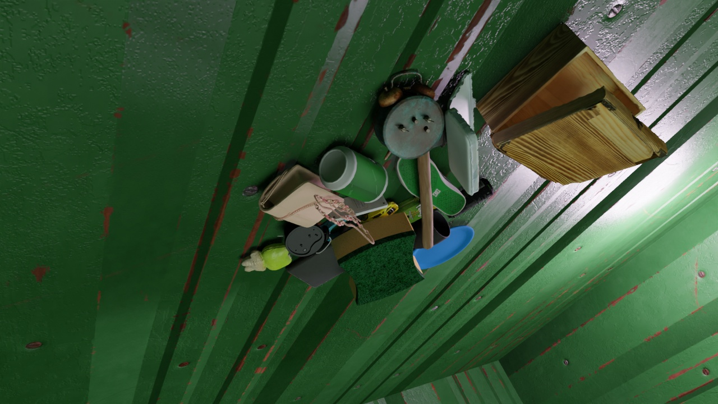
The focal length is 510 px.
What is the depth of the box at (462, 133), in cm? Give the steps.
Edges: (462, 74), (469, 195)
Physical span ≈ 24.2 cm
Span in the image = √((469 - 462)² + (195 - 74)²) = 121 px
Distance from the camera = focal length · physical span / span in the image = 510 · 24.2 / 121 = 102.0 cm
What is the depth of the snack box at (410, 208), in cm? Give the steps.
Edges: (411, 197), (410, 223)
Physical span ≈ 6.7 cm
Span in the image = √((411 - 410)² + (223 - 197)²) = 26 px
Distance from the camera = focal length · physical span / span in the image = 510 · 6.7 / 26 = 131.4 cm
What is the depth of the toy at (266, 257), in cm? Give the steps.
Edges: (244, 268), (289, 252)
Physical span ≈ 11.1 cm
Span in the image = √((289 - 244)² + (268 - 252)²) = 48 px
Distance from the camera = focal length · physical span / span in the image = 510 · 11.1 / 48 = 117.9 cm
